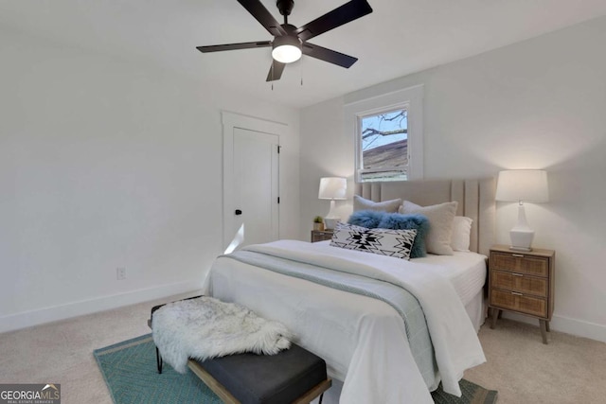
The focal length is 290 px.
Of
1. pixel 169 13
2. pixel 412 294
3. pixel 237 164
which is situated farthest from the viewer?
pixel 237 164

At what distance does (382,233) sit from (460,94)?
69.6 inches

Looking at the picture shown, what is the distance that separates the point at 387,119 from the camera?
369cm

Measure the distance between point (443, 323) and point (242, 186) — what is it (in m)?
3.11

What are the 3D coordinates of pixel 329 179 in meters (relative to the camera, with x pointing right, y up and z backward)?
(0.36, 0.30, -3.92)

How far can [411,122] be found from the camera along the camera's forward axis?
342 centimetres

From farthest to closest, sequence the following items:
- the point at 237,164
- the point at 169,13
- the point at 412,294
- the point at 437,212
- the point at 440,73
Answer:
the point at 237,164 > the point at 440,73 > the point at 437,212 > the point at 169,13 > the point at 412,294

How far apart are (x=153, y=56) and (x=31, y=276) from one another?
2348 mm

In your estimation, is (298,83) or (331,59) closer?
(331,59)

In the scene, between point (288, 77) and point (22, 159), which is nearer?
point (22, 159)

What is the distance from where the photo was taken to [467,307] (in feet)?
7.48

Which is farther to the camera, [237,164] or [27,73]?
[237,164]

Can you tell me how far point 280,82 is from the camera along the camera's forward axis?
3633 mm

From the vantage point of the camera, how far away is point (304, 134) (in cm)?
470

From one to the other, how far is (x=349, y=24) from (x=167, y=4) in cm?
138

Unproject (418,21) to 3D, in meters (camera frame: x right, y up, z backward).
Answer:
(0.92, 1.44, -2.33)

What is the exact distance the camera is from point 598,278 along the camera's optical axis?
2354 mm

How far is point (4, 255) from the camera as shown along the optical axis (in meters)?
2.50

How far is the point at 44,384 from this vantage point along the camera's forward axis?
1.82 metres

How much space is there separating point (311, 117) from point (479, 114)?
2.37 metres

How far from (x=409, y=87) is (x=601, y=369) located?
2935 mm

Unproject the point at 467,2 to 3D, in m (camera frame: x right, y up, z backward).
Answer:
(1.18, 1.44, -2.11)

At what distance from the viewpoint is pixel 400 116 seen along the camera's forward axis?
11.7 ft
